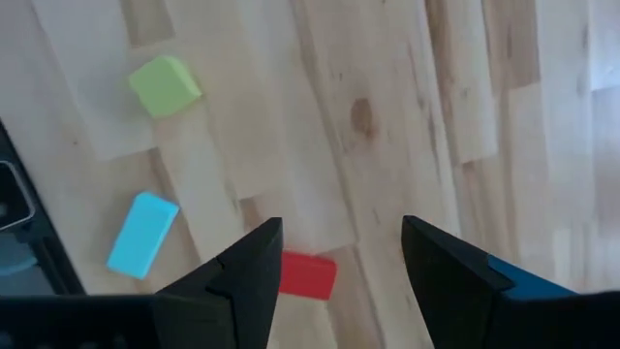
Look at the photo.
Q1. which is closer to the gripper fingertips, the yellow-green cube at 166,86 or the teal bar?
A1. yellow-green cube

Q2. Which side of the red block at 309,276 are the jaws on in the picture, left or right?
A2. right

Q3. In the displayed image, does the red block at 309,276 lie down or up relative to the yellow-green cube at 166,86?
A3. down

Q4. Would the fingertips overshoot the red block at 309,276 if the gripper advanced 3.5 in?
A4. No.

